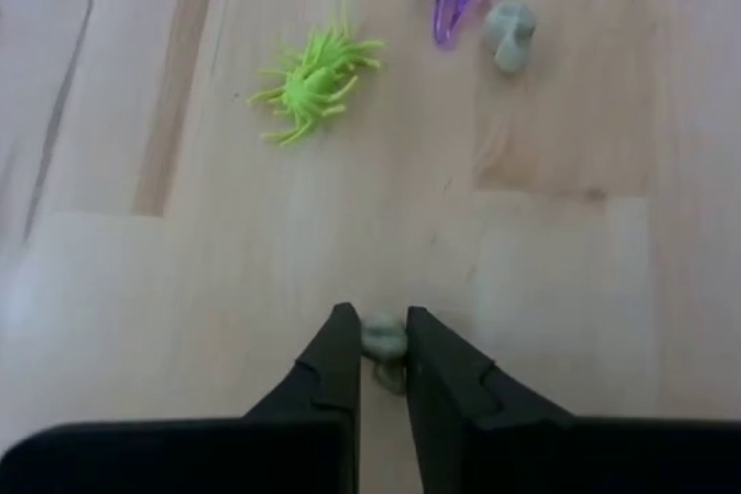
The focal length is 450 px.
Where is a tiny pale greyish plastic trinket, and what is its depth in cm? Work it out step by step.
Location: (511, 22)
Edge pixels: (484, 32), (530, 42)
Apparent span = √((530 − 484)² + (42 − 32)²) = 47 px
Actual span ≈ 1.3 cm
Distance = focal length × actual span ÷ apparent span = 450 × 1.3 ÷ 47 = 12.4 cm
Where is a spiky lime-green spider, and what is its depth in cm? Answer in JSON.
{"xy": [319, 76], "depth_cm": 12.6}
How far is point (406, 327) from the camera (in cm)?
10.2
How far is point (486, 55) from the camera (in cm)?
12.8
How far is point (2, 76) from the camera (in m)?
0.151
